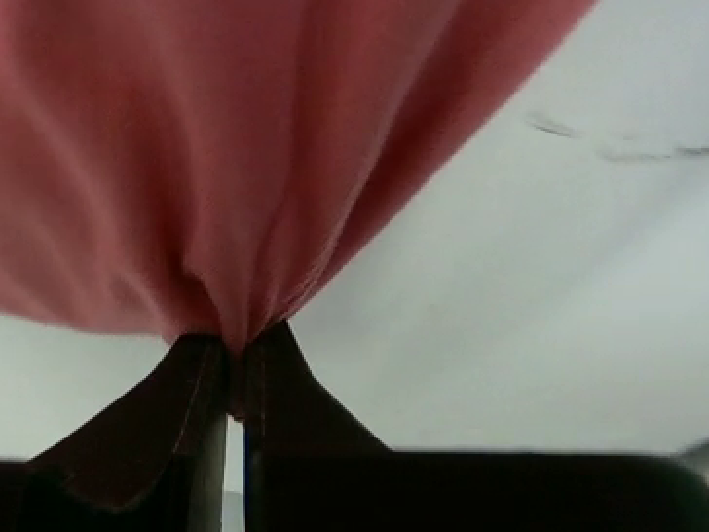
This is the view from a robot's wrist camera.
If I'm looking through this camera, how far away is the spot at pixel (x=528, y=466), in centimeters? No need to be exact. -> 4 centimeters
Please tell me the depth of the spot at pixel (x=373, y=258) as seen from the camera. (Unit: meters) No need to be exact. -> 0.19 meters
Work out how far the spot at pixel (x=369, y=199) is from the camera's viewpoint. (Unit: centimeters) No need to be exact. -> 15 centimeters
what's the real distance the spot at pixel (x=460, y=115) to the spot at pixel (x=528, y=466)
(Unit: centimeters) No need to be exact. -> 11 centimeters
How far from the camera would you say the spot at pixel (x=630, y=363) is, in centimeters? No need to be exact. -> 25 centimeters
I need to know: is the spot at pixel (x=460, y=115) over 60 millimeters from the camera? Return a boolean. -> true
